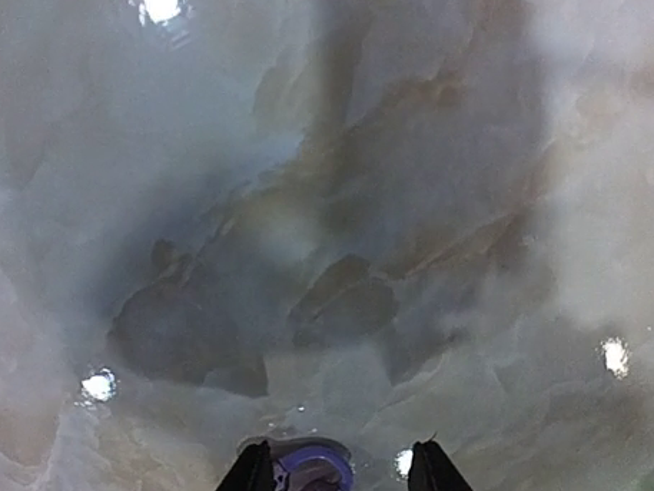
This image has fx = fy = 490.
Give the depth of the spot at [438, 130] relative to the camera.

8.7 cm

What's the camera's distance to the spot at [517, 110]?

8.7 cm

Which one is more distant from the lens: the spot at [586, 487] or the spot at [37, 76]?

the spot at [586, 487]

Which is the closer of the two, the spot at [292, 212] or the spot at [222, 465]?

the spot at [292, 212]

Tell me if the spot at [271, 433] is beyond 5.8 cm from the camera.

yes

